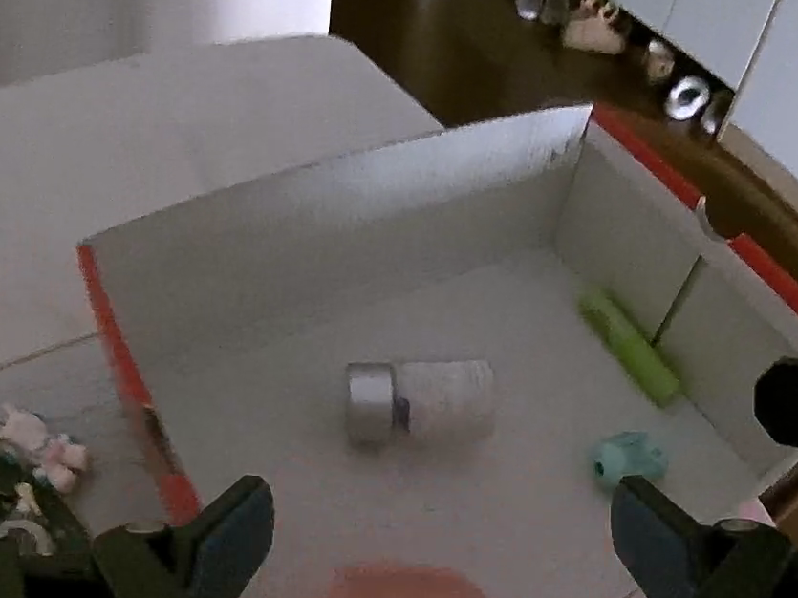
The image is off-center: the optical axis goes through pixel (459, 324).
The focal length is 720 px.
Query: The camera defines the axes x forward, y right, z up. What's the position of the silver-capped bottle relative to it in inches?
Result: 11.9, -0.4, -1.3
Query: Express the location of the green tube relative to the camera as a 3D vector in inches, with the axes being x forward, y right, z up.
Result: 14.8, 3.9, -0.5
